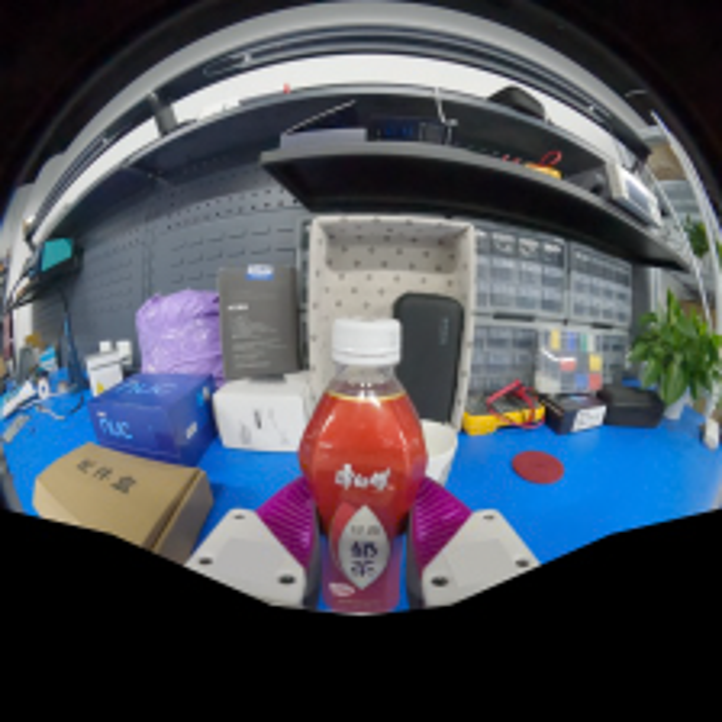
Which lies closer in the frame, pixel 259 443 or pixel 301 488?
pixel 301 488

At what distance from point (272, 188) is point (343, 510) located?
749mm

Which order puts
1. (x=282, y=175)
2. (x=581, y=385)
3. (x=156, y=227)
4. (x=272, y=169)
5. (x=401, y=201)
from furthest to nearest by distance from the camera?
1. (x=156, y=227)
2. (x=401, y=201)
3. (x=581, y=385)
4. (x=282, y=175)
5. (x=272, y=169)

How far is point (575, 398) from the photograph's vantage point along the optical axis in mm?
452

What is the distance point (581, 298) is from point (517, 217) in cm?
26.6

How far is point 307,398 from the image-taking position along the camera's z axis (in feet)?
1.411

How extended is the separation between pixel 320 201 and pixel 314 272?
12.39 inches

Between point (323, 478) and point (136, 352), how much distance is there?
3.326 feet

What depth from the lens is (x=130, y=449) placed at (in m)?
0.293

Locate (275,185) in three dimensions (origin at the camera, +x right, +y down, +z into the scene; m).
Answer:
(-0.227, -0.452, 0.604)

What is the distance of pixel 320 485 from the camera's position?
10.2 cm

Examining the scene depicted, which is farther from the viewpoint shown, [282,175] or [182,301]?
[182,301]

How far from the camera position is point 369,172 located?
40.3 centimetres

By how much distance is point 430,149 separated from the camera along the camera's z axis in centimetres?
30.9

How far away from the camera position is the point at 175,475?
9.33 inches

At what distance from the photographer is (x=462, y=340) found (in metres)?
0.430

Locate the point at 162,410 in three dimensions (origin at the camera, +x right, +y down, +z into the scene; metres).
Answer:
(-0.256, 0.066, 0.289)

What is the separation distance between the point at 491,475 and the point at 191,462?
0.433 metres

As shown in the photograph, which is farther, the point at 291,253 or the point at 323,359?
the point at 291,253

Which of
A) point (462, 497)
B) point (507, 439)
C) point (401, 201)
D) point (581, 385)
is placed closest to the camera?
point (462, 497)

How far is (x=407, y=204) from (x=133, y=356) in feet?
3.304

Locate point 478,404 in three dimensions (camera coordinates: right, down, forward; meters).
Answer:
(0.213, 0.083, 0.484)

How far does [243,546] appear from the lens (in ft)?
0.231
